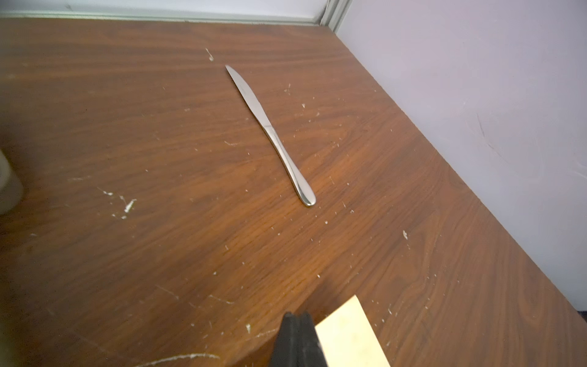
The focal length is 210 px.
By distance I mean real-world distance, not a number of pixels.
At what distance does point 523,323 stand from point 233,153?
0.414 meters

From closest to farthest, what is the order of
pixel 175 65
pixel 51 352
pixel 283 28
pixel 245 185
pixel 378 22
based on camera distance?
pixel 51 352, pixel 245 185, pixel 175 65, pixel 283 28, pixel 378 22

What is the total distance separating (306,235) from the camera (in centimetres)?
19.1

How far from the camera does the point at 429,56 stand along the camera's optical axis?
1.272 ft

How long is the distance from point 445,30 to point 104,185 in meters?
0.526

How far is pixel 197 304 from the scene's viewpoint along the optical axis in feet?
0.446

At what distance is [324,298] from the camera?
173mm

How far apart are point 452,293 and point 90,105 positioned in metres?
0.392

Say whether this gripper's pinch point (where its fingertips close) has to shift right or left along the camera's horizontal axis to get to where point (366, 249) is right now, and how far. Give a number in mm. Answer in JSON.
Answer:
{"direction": "right", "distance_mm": 76}

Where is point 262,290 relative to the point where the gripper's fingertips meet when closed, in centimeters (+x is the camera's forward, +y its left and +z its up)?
(6.1, 2.3, -2.1)

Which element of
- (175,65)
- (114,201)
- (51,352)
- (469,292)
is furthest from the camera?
(469,292)

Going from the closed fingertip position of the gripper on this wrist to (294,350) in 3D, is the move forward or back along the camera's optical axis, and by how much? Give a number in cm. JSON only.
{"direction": "back", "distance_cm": 2.5}

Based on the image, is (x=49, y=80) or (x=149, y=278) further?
(x=49, y=80)

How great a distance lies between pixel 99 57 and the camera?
7.13 inches

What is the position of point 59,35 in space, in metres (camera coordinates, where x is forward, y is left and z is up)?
(0.175, 0.199, 0.123)

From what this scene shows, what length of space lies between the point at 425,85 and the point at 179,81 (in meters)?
0.435

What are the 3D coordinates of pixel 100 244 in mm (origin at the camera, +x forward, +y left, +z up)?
(128, 120, -32)

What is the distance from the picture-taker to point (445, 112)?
397mm

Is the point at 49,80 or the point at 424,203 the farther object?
the point at 424,203

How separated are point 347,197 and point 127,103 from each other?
0.732 ft

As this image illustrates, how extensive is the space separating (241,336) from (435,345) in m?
0.190

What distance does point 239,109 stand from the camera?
0.221m

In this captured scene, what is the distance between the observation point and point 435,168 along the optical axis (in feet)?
1.160

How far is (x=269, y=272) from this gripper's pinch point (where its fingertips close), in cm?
7.2

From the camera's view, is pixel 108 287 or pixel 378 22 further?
pixel 378 22

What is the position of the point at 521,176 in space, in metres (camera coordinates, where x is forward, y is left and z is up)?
(0.352, -0.393, 0.022)

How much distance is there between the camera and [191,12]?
0.852ft
